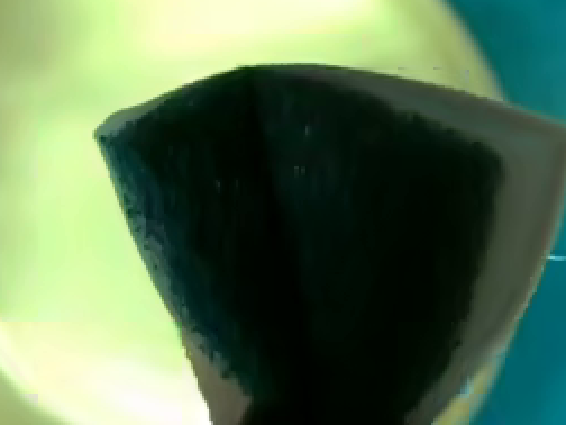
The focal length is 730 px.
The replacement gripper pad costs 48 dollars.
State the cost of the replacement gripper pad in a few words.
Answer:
48 dollars
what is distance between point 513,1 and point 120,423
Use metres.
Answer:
0.171
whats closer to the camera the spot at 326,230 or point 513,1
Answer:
spot at 326,230
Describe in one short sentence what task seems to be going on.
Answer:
Something dark is being held over a pale yellow-green surface, perhaps to wipe it.
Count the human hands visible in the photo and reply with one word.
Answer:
Zero
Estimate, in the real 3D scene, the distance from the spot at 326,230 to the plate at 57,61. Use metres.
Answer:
0.167
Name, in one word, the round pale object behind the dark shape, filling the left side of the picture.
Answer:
Plate
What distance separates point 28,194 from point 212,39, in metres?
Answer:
0.075
